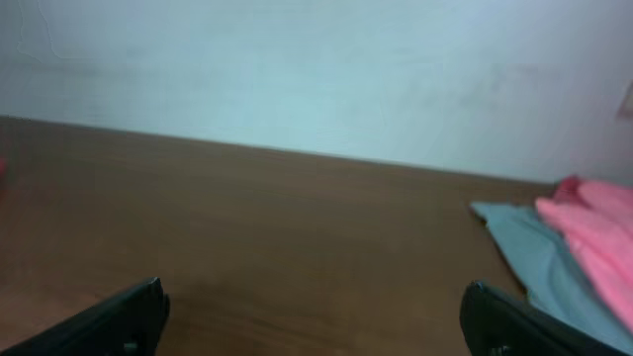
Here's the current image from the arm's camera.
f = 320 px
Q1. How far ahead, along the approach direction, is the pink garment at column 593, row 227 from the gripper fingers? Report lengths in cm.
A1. 25.6 cm

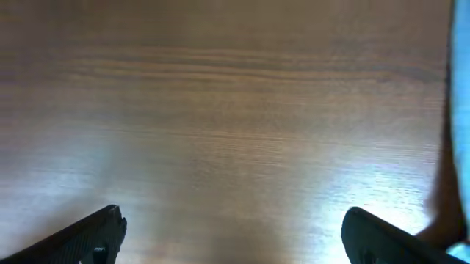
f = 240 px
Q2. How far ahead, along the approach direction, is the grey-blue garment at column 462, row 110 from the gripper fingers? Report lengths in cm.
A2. 15.8 cm

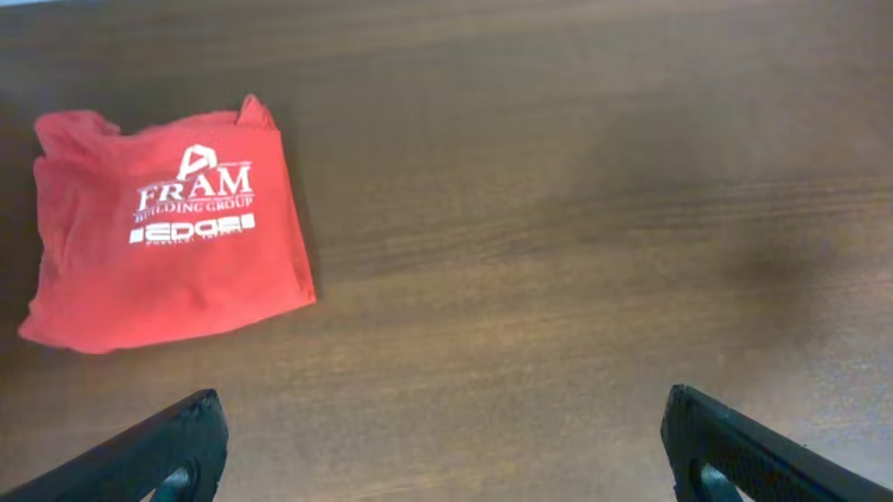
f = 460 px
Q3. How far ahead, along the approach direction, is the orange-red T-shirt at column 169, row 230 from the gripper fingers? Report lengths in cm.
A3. 26.4 cm

